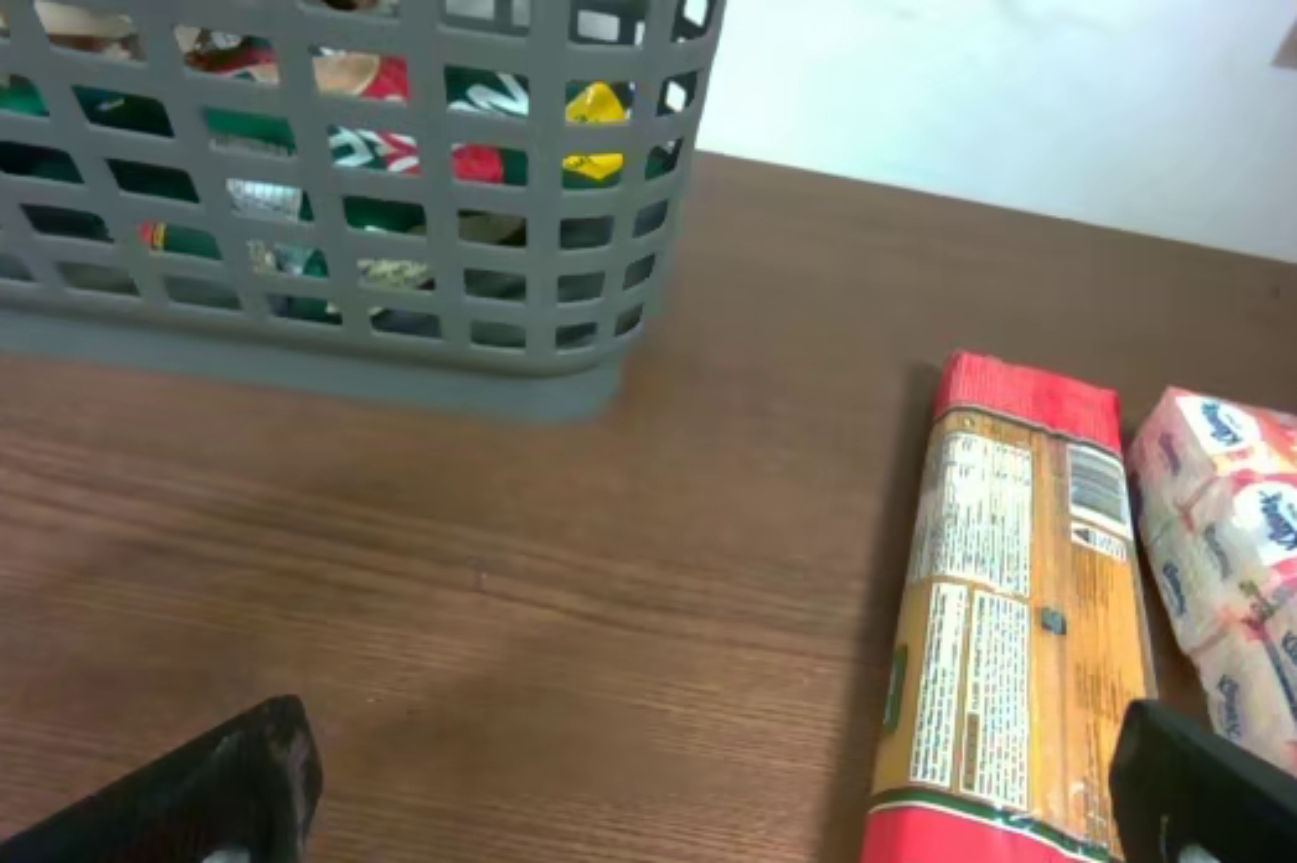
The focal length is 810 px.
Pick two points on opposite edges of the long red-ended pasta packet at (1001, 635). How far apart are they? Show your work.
Real span ≈ 8.6 cm
Edge pixels: (899, 620), (1149, 658)
Span in pixels = √((1149 - 899)² + (658 - 620)²) = 253 px
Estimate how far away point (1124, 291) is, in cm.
52.7
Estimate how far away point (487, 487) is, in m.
0.313
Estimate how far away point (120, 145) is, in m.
0.242
